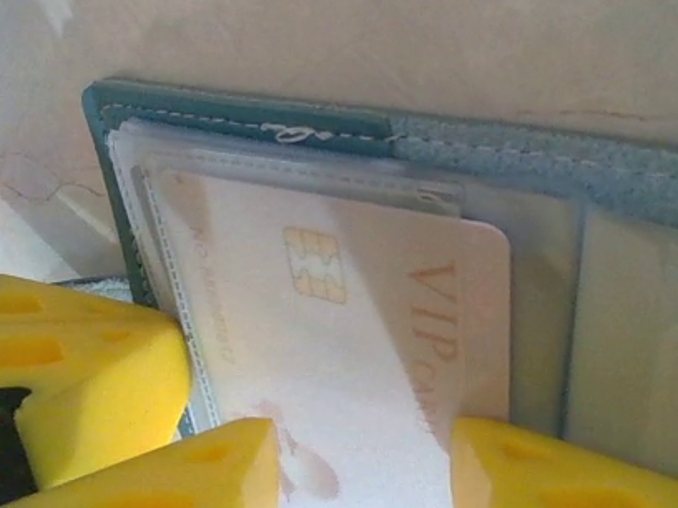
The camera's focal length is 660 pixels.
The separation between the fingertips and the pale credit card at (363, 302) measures 0.8 inches.
